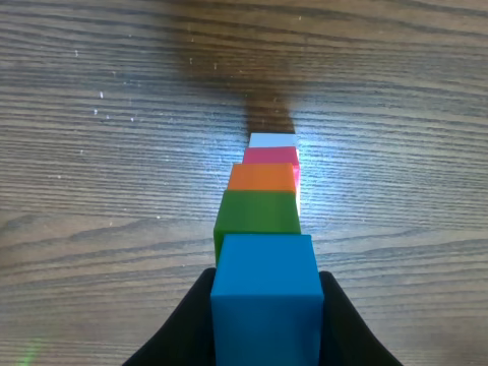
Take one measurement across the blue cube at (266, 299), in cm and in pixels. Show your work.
Actual span ≈ 2.5 cm
Edges: (210, 299), (322, 299)
Span in pixels = 322 - 210 = 112 px
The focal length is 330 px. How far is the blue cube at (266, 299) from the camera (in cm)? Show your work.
Distance = focal length × actual span / span in pixels = 330 × 2.5 / 112 = 7.4 cm
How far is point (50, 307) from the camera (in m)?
0.26
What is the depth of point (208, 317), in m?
0.07
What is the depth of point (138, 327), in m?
0.27
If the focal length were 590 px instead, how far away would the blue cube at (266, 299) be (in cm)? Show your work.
Distance = focal length × actual span / span in pixels = 590 × 2.5 / 112 = 13.2 cm
